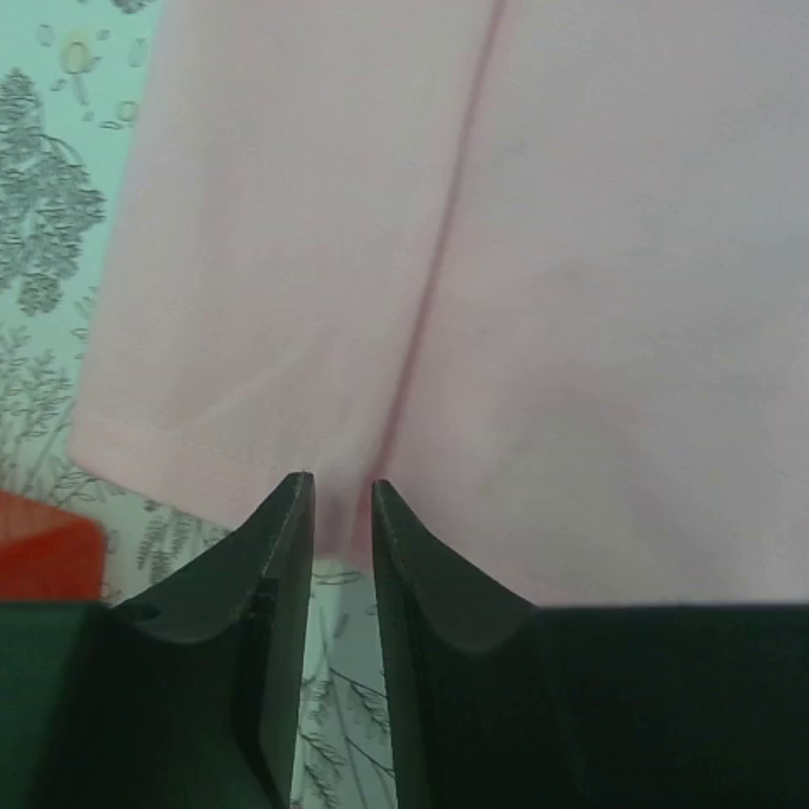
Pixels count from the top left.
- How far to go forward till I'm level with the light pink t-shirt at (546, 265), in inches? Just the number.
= 1.8
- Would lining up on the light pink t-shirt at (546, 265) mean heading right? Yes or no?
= yes
